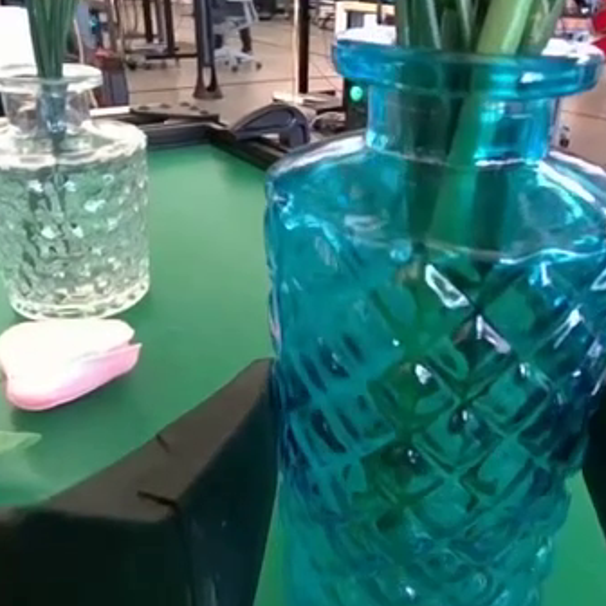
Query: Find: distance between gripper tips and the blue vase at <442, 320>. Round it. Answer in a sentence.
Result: The distance from the fingertips to the blue vase at <442, 320> is 0.03 m.
